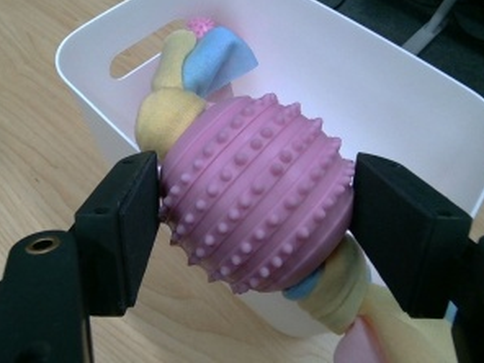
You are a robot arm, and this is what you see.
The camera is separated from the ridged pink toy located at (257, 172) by 8.9 cm.
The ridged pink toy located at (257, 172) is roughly 5.0 cm across.
